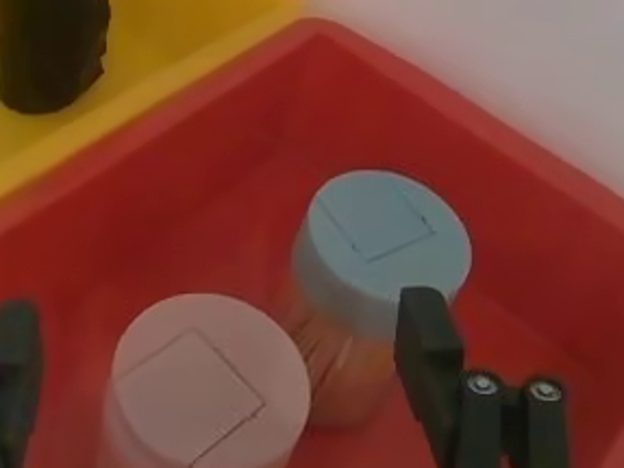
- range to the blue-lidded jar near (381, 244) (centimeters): 25.9
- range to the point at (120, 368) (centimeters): 20.8
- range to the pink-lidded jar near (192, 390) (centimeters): 21.1
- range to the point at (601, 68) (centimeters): 33.7
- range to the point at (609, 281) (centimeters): 33.0
